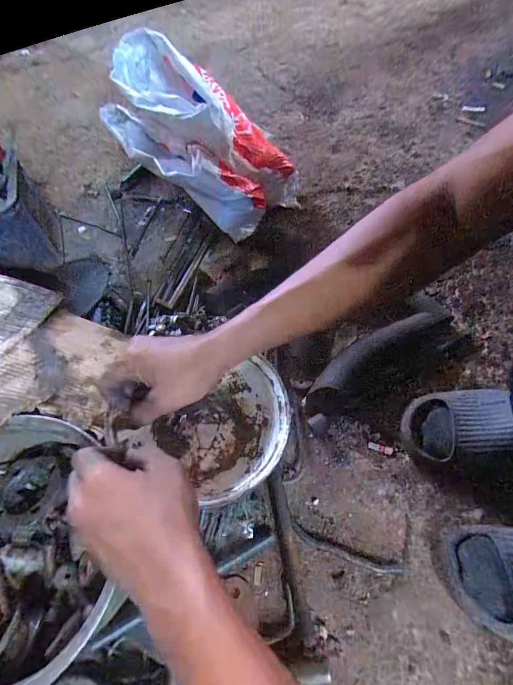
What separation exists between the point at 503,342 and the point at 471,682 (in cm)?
44.4

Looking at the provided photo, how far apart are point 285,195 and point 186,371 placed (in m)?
0.551

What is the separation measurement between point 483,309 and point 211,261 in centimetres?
50.0

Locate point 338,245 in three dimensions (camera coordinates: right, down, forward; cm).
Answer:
(7.6, -8.9, 31.5)

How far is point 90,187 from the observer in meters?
0.916

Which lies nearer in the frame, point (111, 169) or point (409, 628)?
point (409, 628)

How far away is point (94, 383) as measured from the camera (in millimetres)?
443

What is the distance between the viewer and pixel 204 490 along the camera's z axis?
0.451 meters

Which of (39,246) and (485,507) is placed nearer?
(485,507)

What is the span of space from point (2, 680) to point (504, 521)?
0.559m

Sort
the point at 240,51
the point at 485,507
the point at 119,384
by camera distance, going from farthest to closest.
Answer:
the point at 240,51, the point at 485,507, the point at 119,384

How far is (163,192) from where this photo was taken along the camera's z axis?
2.752 ft

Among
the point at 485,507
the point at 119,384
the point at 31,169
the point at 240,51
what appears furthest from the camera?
the point at 240,51

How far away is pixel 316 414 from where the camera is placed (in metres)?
0.518

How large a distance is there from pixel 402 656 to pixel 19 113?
5.144 feet

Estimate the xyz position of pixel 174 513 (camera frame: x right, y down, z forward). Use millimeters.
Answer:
(-57, 118, 234)

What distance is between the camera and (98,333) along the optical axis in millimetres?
543

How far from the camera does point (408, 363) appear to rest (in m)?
0.540

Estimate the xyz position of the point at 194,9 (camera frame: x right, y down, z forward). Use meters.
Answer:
(-0.243, -1.308, 1.342)

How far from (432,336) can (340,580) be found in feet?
1.221

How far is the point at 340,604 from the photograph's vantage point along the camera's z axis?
1.343ft

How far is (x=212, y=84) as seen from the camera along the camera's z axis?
754 mm
